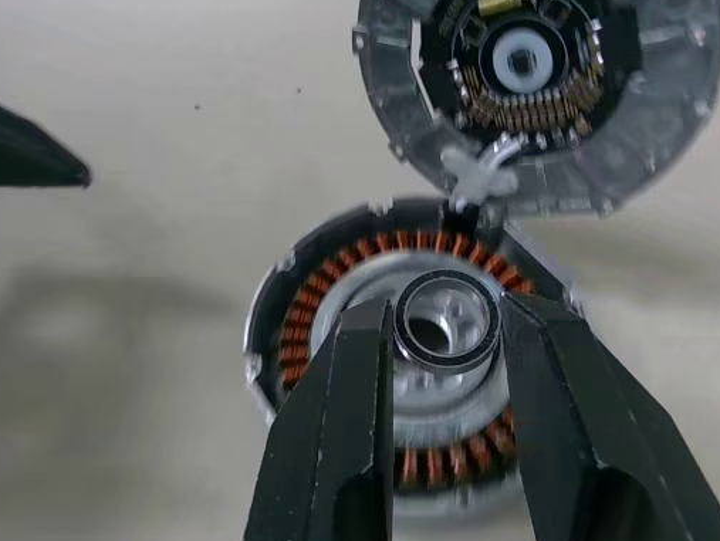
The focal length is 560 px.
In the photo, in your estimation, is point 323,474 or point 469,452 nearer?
point 323,474

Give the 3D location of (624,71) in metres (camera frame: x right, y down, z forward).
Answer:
(0.060, -0.045, 0.122)

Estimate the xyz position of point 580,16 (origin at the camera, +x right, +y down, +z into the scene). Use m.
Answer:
(0.049, -0.057, 0.119)

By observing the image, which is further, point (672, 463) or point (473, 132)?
point (473, 132)

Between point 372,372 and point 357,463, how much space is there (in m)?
0.014

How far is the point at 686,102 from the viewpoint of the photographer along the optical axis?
0.387 feet

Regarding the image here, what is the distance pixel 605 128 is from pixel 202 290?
0.130 m

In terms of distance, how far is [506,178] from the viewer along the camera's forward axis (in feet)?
0.475

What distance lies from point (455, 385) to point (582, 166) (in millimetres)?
63

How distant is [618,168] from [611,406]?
3.33 inches

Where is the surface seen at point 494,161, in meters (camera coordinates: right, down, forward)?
(0.036, -0.029, 0.144)

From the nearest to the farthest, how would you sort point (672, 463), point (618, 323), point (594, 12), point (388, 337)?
point (672, 463) < point (388, 337) < point (594, 12) < point (618, 323)

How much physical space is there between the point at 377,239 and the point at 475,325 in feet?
0.125

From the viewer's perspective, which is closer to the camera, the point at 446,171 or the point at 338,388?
the point at 338,388

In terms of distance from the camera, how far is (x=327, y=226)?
0.160 m

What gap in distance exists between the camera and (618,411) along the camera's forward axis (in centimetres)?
6.6

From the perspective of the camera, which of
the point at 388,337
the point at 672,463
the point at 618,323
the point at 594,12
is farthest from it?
the point at 618,323

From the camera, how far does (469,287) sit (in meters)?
0.147

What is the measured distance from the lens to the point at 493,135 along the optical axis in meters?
0.143

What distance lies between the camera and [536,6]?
0.123 m

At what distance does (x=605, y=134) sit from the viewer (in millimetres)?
131

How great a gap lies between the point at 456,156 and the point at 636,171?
0.146ft

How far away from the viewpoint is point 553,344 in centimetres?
7.5
